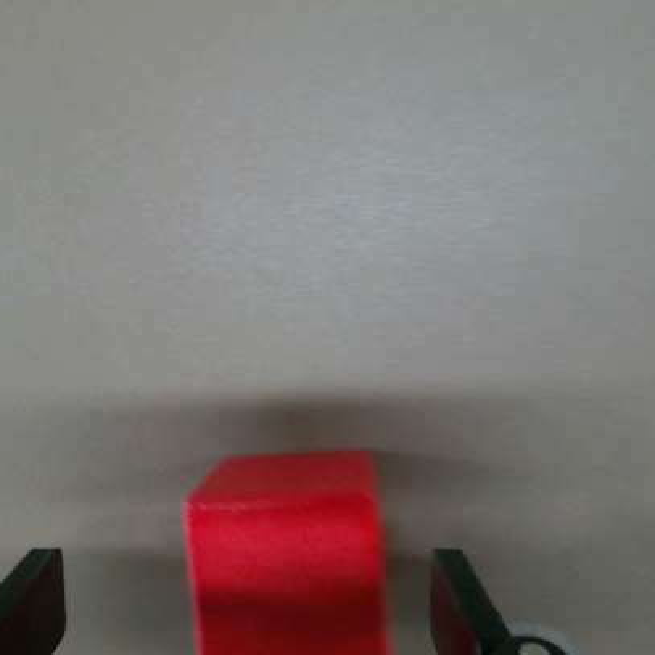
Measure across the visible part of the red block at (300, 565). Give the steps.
True size ≈ 4.6 cm
Edge pixels: (191, 571), (382, 561)
Size in pixels = sqrt((382 - 191)^2 + (571 - 561)^2) = 191 px
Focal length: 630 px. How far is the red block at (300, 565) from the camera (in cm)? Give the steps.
Distance from the camera = focal length * true size / size in pixels = 630 * 4.6 / 191 = 15.2 cm
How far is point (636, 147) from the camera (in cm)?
19.2
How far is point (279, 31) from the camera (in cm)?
20.1
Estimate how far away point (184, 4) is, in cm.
20.4
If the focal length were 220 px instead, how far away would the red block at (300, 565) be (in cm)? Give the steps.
Distance from the camera = focal length * true size / size in pixels = 220 * 4.6 / 191 = 5.3 cm
